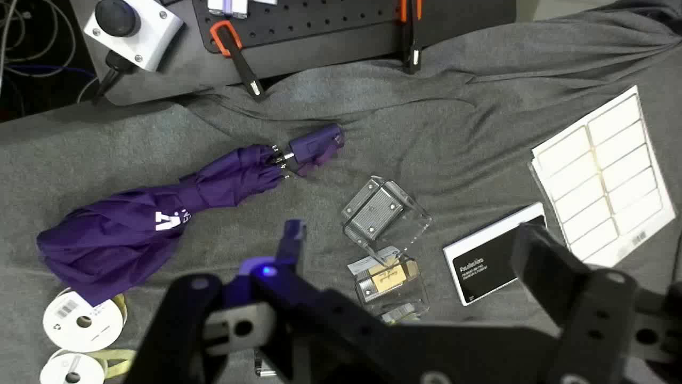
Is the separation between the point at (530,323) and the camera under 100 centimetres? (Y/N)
Y.

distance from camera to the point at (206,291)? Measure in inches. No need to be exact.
~4 inches.

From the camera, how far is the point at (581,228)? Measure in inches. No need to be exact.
~29 inches.

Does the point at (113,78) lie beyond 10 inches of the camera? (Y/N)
Y.

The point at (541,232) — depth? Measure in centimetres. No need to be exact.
~15 centimetres.

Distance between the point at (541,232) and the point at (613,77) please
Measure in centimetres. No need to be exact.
~68 centimetres.

